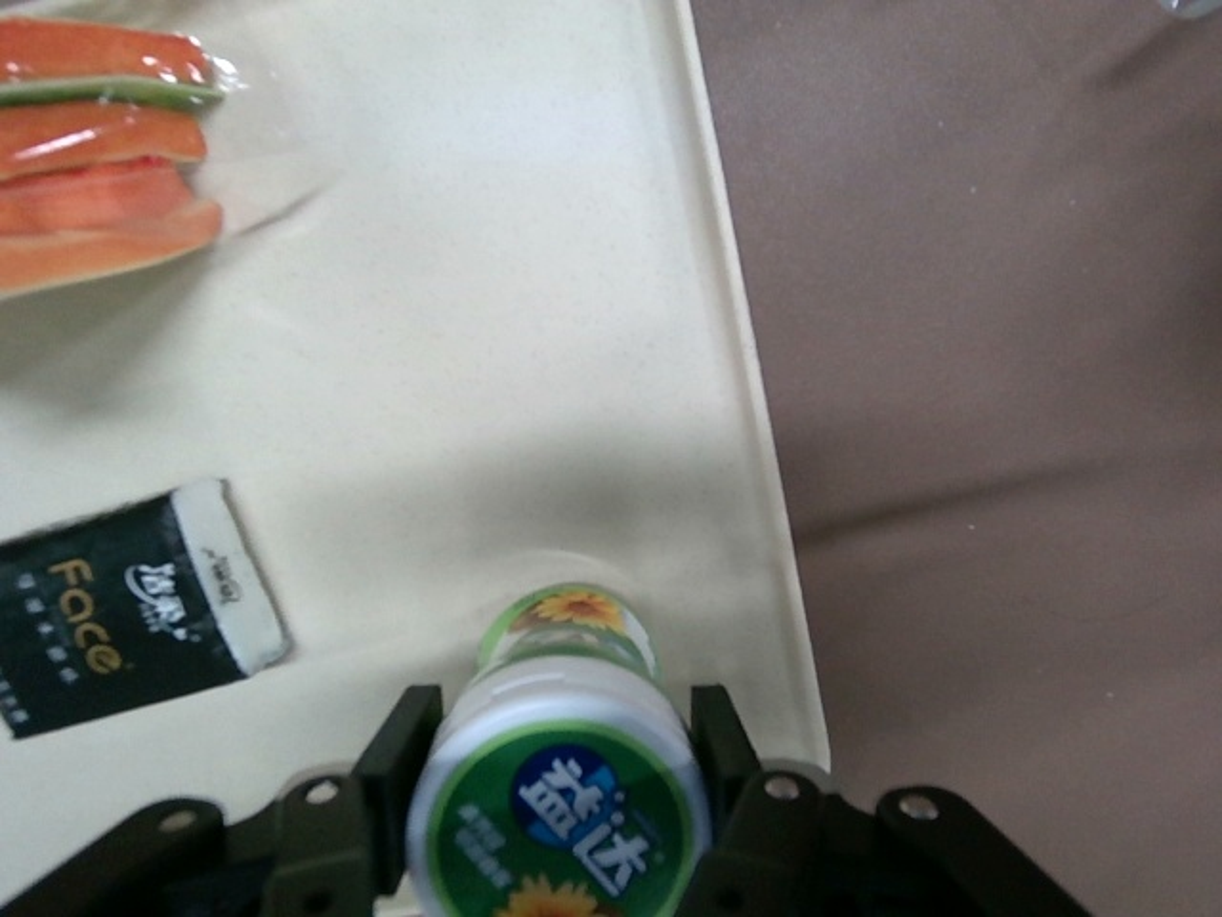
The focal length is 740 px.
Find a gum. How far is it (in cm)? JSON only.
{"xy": [560, 782], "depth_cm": 12.0}
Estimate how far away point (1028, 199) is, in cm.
18.6
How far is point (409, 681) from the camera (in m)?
0.219
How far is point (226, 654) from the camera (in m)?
0.192
